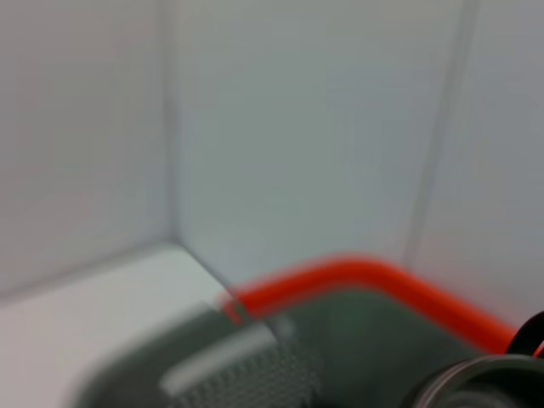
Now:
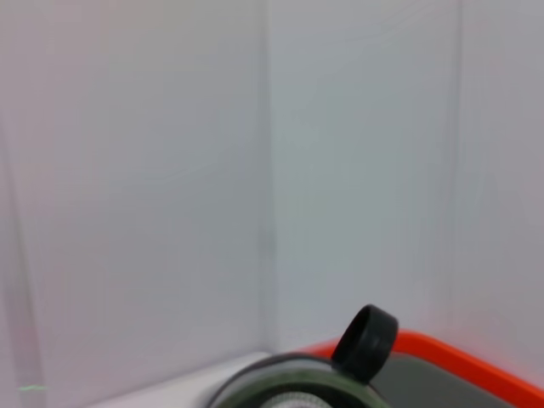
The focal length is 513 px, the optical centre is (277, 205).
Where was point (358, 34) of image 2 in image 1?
out of view
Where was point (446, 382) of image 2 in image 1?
[403, 320]
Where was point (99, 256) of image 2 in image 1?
out of view
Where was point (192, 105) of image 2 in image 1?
out of view
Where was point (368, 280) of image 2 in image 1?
[296, 171]
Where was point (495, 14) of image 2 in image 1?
out of view
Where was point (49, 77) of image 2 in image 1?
out of view
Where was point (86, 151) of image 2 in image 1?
out of view
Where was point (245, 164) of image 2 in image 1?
out of view
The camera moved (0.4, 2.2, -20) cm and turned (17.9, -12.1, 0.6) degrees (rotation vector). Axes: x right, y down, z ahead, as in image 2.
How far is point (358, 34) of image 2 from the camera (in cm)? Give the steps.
In image 1: out of view, so can't triangulate
Estimated depth ≈ 53.2 cm
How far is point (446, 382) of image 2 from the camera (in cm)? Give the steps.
In image 1: (403, 320)
Lens distortion: small
Corrected for the turn = (403, 320) rotated by (-17.9, 12.1, -0.6) degrees = (557, 526)
Parallax in y = 526 − 382 = 144 px
Pixels from centre = 526 − 205 = 321 px
Depth = (focal length × move down − pixels from centre × move ahead) / parallax = (513 × 2.2 − 321 × (-20)) / 144 = (1128.6 − (-6420)) / 144 = 7548.6 / 144 = 52.4 cm
